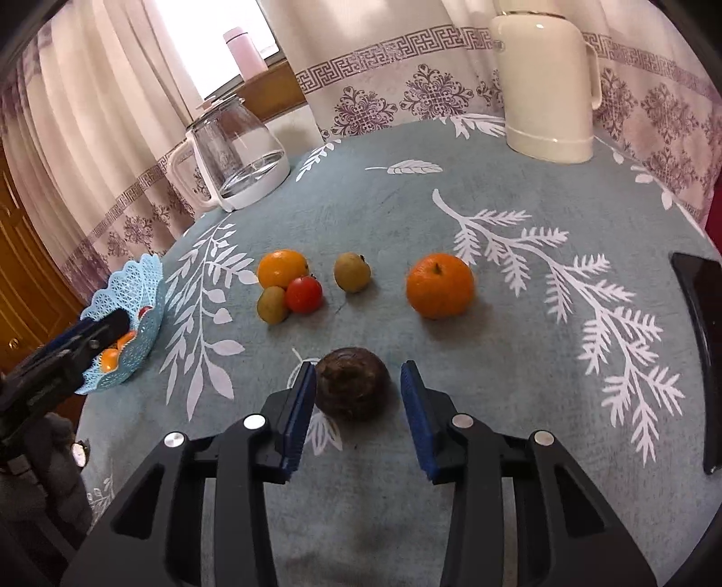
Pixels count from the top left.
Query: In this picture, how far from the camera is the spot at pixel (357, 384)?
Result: I'd estimate 12.3 cm.
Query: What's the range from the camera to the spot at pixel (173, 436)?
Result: 6.3 cm.
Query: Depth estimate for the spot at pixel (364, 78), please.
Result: Approximately 41.7 cm.
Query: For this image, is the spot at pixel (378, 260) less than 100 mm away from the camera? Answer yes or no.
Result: No.
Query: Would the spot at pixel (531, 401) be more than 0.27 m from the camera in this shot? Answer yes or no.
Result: No.
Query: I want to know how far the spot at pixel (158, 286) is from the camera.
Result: It's about 24.2 cm away.
